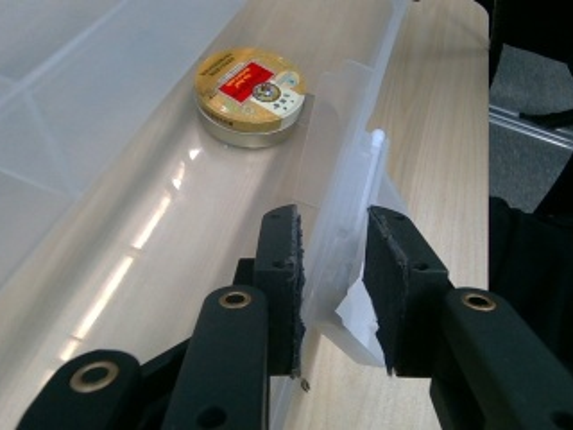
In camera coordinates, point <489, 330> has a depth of 6.1 cm.
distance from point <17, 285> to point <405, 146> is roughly 24.3 cm
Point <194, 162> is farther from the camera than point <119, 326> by 5.6 cm.
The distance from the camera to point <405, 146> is 27.3 cm.
